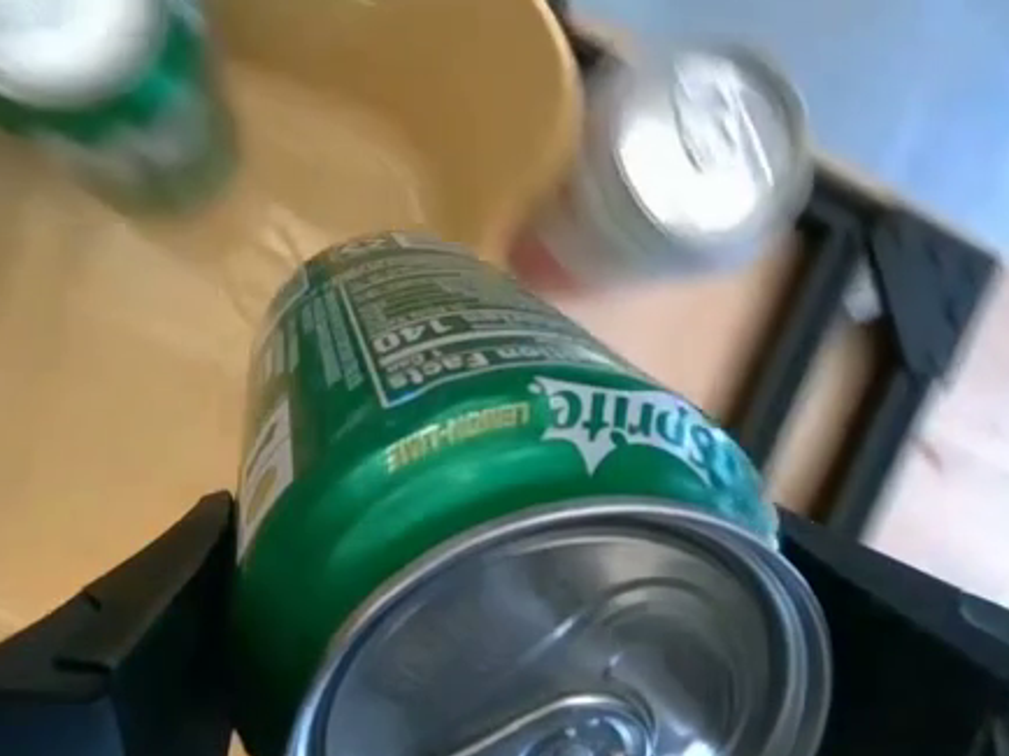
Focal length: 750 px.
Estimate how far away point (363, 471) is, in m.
0.074
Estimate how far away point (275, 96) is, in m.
0.289
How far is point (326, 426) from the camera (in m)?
0.081
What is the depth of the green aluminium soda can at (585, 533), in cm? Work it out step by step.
Real span ≈ 5.7 cm
Edges: (240, 533), (775, 533)
Span in the image = 775 - 240 = 535 px
Distance from the camera = focal length * real span / span in the image = 750 * 5.7 / 535 = 8.0 cm
